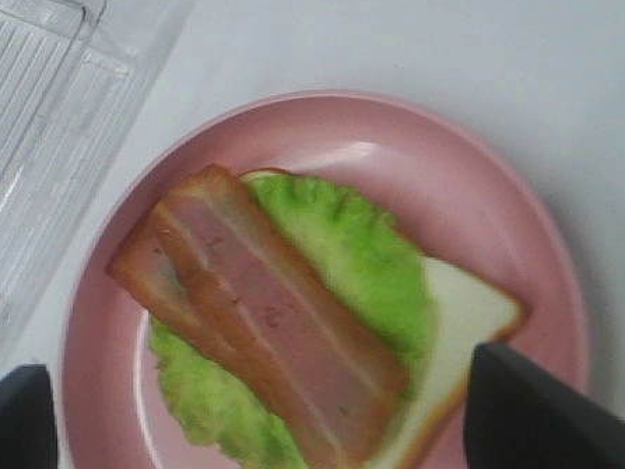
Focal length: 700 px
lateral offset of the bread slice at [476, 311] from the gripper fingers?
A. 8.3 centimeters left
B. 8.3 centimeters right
B
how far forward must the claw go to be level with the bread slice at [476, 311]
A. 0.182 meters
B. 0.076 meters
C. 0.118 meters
C
